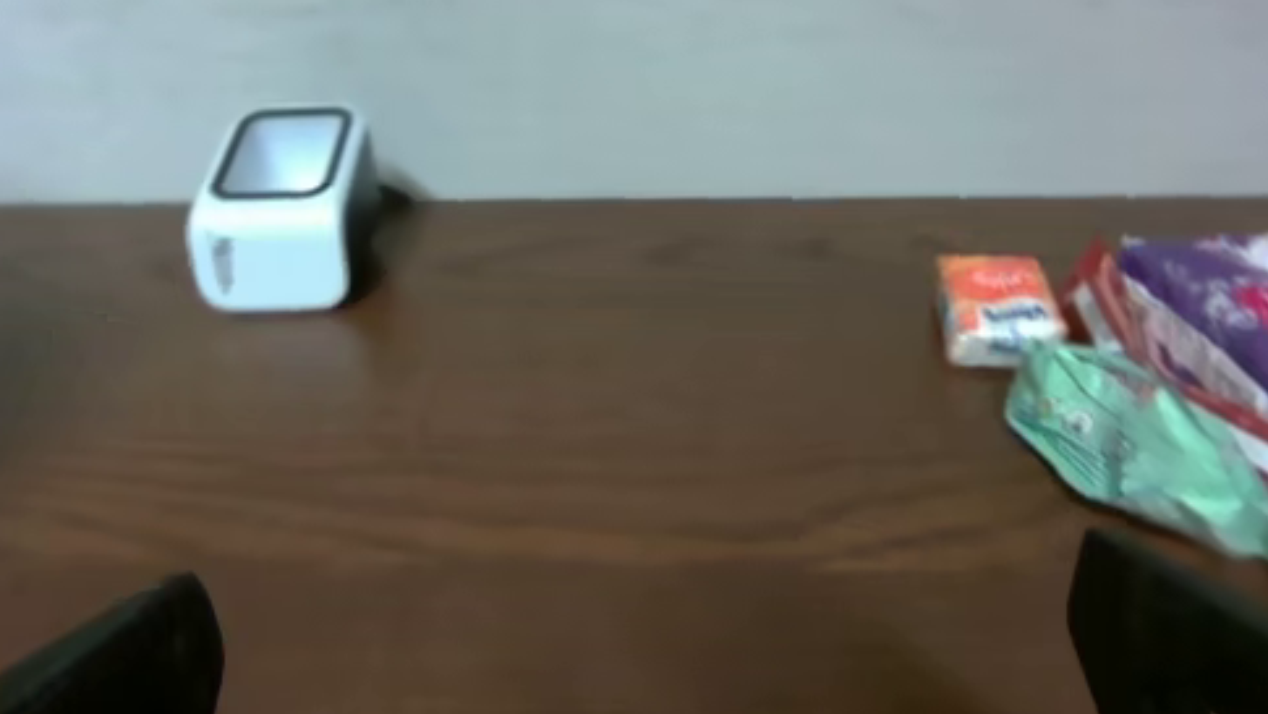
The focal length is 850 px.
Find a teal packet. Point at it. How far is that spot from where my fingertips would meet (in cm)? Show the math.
Where the fingertips would meet: pixel (615, 627), depth: about 9.5 cm
Teal packet: pixel (1143, 453), depth: about 31.5 cm
Forward = object depth - fingertip depth = 31.5 - 9.5 = 22.0 cm
Right of the fingertips: about 19.7 cm
Down from the fingertips: about 1.7 cm
Total distance = sqrt(forward^2 + right^2 + down^2) = sqrt(22.0^2 + 19.7^2 + 1.7^2) = 29.6 cm
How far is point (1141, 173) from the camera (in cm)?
58.7
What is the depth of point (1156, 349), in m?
0.400
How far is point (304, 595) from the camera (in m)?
0.314
